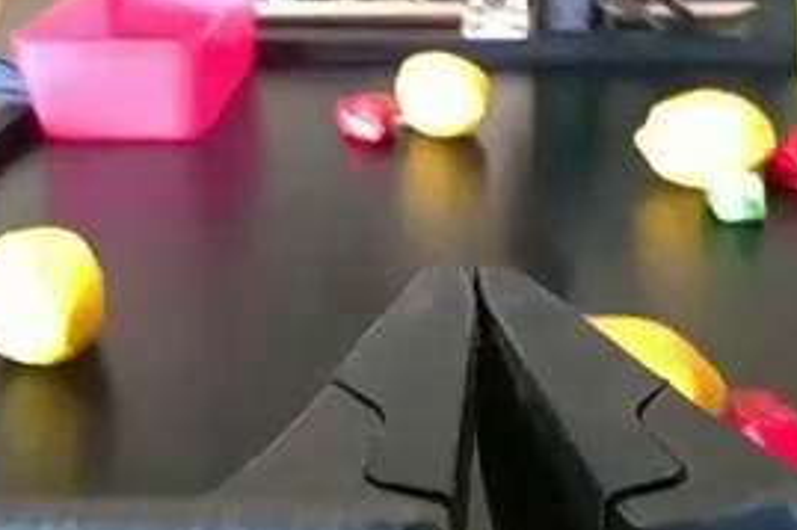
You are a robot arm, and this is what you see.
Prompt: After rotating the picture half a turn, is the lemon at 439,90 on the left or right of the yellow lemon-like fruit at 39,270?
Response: Left.

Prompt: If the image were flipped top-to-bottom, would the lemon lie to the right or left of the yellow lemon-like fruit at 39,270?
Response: Right.

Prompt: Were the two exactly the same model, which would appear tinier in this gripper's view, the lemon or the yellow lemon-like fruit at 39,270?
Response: The lemon.

